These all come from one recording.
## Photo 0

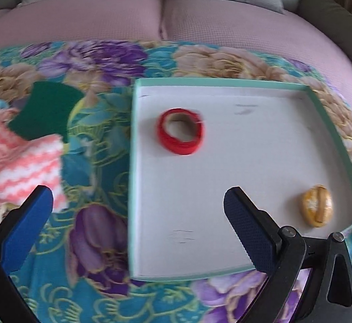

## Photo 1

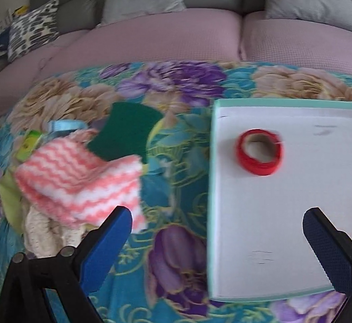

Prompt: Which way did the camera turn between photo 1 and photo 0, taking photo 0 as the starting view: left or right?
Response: left

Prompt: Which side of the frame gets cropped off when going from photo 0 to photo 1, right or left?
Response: right

